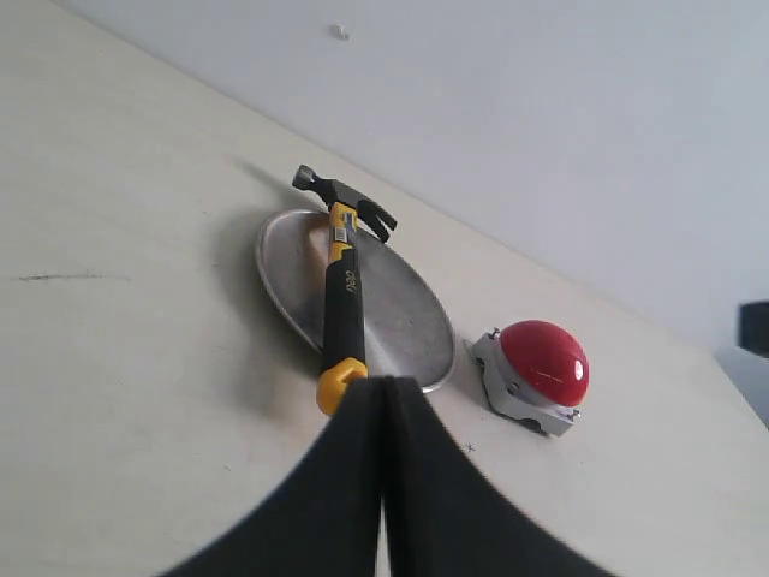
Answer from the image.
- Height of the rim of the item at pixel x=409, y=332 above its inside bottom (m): 0.014
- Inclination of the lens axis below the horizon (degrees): 29
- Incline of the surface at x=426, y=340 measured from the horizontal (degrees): 17
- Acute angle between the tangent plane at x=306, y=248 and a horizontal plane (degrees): 8
